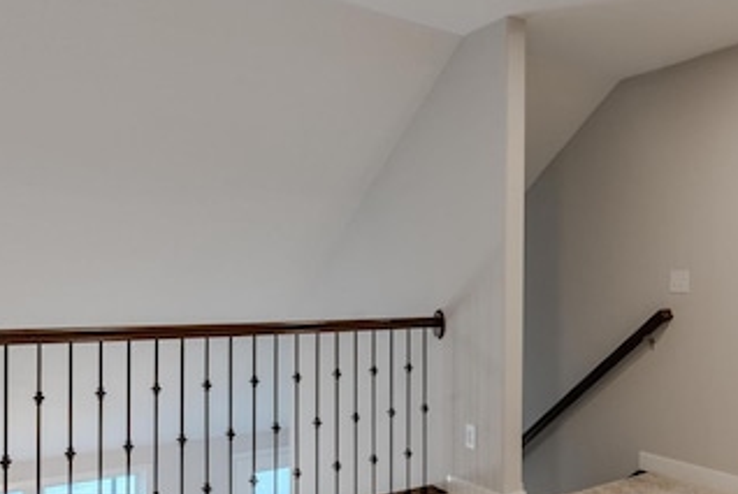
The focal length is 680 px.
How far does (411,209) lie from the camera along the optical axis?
4.07 metres

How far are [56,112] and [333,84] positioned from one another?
1305mm

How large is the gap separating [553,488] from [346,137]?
107 inches

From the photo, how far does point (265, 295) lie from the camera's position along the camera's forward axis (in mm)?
5296

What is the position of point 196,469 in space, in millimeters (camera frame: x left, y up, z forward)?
(1727, -2328, 7432)

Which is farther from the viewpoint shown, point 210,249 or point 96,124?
point 210,249

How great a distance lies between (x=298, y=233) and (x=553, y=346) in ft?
6.23

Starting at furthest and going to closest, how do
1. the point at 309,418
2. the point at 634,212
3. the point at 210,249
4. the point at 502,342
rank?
the point at 309,418
the point at 210,249
the point at 634,212
the point at 502,342

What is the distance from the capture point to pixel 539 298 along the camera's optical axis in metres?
4.55

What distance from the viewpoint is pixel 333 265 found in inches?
201

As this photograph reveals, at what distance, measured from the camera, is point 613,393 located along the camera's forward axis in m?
3.91

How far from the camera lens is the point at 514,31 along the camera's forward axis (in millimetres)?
3262

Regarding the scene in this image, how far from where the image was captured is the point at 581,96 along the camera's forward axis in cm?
403

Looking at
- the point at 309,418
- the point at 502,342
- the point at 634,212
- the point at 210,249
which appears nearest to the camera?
the point at 502,342

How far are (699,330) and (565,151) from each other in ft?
5.06

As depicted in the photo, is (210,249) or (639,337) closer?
(639,337)

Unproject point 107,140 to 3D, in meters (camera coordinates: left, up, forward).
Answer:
(1.27, 0.53, 3.85)

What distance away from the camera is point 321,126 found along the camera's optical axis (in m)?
4.09

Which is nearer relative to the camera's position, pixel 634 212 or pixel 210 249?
pixel 634 212

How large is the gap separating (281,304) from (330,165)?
57.4 inches

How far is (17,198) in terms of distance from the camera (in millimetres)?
4029

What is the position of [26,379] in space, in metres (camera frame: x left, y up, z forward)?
(2.50, -1.02, 5.70)

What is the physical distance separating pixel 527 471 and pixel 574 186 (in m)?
2.12
